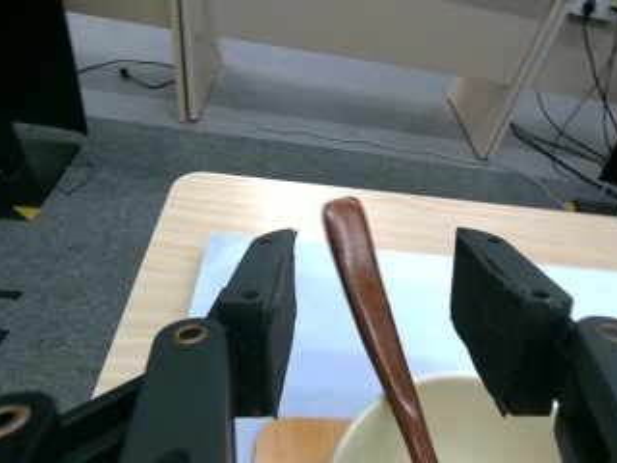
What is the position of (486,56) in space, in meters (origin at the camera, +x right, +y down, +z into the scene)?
(0.634, -0.620, 1.436)

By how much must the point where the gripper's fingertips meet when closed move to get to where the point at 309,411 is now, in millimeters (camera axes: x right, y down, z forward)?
(-18, 84, 101)

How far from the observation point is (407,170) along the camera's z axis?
1593mm

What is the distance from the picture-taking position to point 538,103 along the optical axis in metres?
2.112

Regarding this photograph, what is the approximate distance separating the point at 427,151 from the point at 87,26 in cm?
172.8

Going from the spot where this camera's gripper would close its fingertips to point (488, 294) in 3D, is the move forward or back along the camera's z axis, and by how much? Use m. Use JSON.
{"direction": "back", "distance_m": 0.030}

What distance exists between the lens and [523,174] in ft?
5.561

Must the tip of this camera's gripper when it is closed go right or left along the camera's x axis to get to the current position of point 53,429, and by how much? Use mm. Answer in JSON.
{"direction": "left", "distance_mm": 51}

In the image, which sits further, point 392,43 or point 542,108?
point 542,108

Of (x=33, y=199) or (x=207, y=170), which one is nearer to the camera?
(x=33, y=199)

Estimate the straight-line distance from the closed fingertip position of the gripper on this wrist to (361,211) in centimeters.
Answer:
4.9

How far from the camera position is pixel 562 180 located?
170.2cm

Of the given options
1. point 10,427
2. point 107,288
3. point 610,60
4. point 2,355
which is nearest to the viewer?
point 10,427

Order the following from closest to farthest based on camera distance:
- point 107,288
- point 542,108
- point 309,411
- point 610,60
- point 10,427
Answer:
point 10,427, point 309,411, point 107,288, point 610,60, point 542,108

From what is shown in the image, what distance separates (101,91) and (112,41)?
48.2cm

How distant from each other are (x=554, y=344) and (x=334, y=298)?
201mm

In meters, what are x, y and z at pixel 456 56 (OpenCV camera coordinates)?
(0.522, -0.617, 1.437)

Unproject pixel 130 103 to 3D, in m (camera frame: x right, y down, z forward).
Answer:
(-0.681, -0.493, 1.656)

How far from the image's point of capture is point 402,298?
0.900 feet

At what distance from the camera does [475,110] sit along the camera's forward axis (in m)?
1.804

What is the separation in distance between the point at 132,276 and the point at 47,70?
1.782 ft

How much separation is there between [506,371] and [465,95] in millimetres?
2077

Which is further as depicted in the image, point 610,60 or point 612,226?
point 610,60

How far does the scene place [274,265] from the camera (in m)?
0.087

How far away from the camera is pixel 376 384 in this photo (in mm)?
227

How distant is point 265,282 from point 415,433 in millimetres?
95

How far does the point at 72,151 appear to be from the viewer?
1356 millimetres
